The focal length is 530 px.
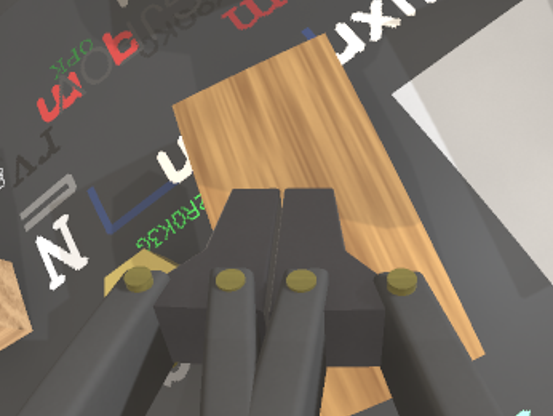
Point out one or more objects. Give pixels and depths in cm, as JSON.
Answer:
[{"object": "block", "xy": [315, 146], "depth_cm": 12.3}]

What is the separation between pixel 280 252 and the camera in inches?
3.52

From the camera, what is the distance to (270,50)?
16.3cm

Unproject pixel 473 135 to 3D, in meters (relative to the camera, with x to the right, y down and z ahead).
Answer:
(0.055, -0.020, 0.140)

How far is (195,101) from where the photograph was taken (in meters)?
0.135

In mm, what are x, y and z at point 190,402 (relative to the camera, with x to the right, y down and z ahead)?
(-25, 55, 142)

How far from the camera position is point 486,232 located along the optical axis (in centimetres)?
13.3

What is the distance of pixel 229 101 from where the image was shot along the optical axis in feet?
0.435

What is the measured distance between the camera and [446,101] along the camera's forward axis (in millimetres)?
144

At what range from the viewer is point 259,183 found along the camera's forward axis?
125 millimetres

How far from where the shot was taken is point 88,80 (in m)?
0.180

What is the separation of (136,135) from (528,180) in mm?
121
